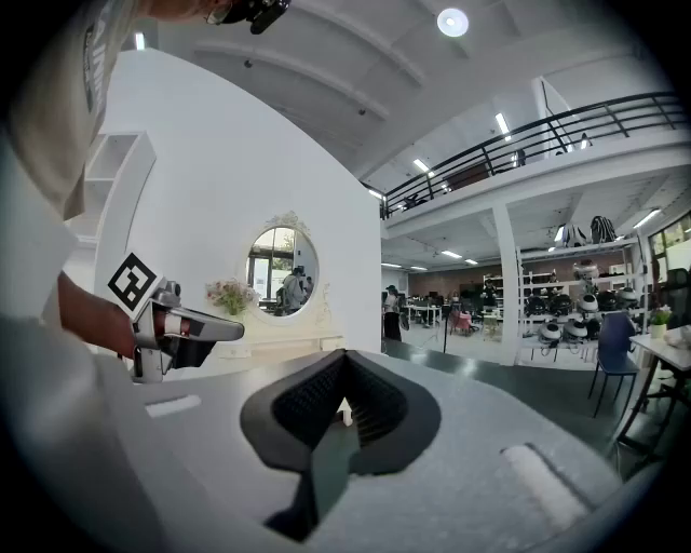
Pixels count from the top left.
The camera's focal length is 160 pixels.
Quick one: depth of the surface at (x=207, y=212)? Use centimeters.

75.1 cm

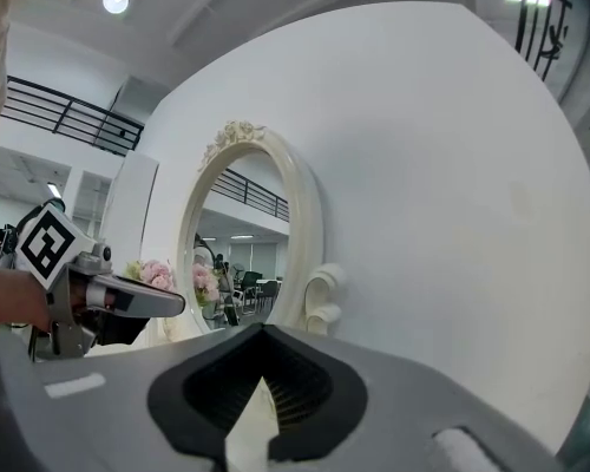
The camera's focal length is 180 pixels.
Quick one: depth of the surface at (x=210, y=266)? Use centimeters.

55.7 cm

